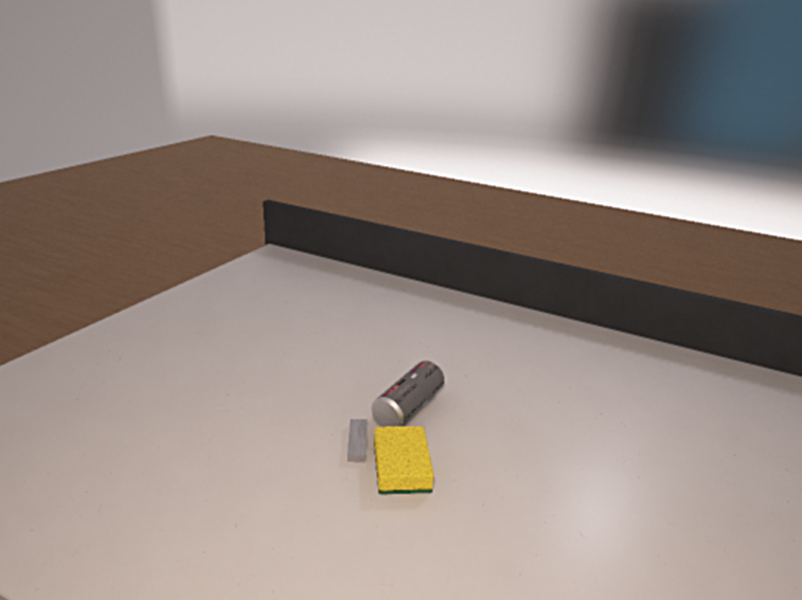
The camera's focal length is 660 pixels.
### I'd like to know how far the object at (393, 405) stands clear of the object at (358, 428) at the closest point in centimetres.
About 0.9 centimetres.

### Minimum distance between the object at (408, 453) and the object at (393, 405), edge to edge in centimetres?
About 1.6 centimetres.

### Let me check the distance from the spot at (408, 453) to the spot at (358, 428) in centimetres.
About 10.3 centimetres.

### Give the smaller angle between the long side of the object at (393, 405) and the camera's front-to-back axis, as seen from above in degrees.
About 29°.

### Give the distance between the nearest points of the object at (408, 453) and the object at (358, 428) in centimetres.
About 1.0 centimetres.

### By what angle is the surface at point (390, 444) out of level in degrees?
About 0°.

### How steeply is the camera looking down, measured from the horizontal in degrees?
About 25°.

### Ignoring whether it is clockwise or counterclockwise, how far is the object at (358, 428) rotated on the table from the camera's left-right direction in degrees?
About 89°.

